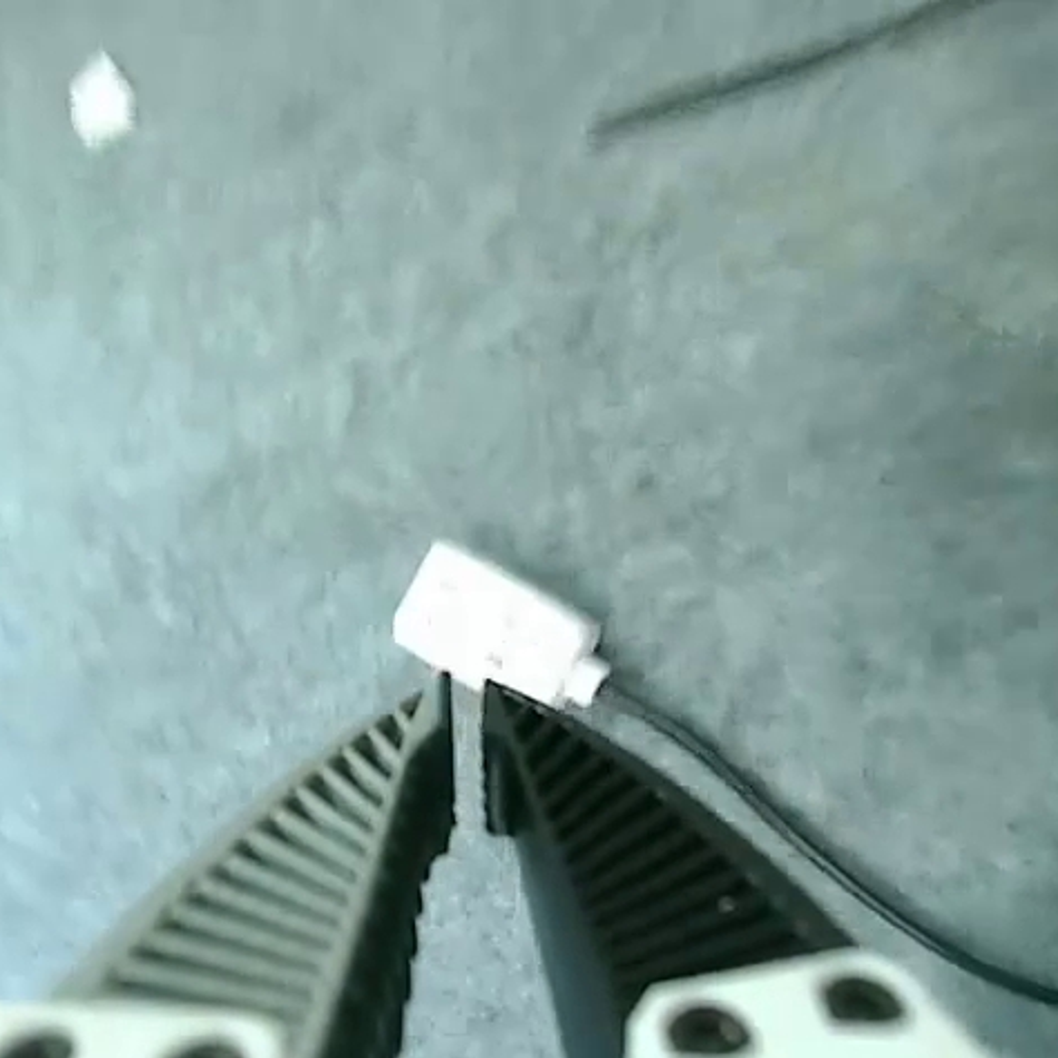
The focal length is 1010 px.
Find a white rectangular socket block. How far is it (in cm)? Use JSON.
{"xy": [472, 619], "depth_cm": 24.8}
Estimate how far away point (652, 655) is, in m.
0.24
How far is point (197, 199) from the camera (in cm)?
27.1
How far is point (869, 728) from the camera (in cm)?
22.1
